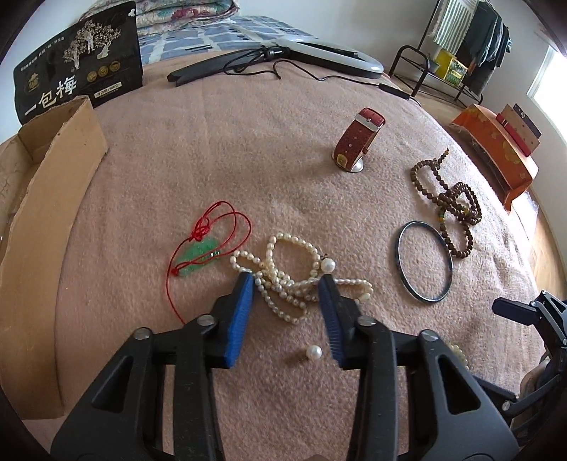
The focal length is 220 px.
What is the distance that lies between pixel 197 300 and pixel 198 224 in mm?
47

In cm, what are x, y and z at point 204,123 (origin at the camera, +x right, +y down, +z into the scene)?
(-7.8, -9.8, 18.8)

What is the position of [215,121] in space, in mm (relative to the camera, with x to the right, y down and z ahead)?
(-68, -102, 192)

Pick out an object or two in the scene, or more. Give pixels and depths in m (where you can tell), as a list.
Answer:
- red cord (200, 250)
- loose pearl (314, 352): 0.102 m
- black snack bag (78, 60)
- orange box (496, 153)
- cardboard box (43, 199)
- tangled white pearl necklace (284, 273)

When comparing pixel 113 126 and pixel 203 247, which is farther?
pixel 113 126

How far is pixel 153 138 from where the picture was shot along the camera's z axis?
0.555 ft

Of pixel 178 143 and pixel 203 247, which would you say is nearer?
pixel 203 247

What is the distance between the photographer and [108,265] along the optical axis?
10.7 centimetres

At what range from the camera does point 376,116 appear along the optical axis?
14.6cm

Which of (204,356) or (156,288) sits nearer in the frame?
(204,356)

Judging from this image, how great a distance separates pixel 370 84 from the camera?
0.322m

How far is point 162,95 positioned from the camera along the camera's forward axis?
0.700 feet

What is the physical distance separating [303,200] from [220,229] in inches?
2.42

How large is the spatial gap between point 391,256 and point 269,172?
11.1cm

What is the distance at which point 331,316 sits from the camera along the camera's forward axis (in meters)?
0.087

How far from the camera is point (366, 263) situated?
5.42 inches

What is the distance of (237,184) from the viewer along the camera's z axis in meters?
0.154

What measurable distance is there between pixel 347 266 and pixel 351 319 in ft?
0.194
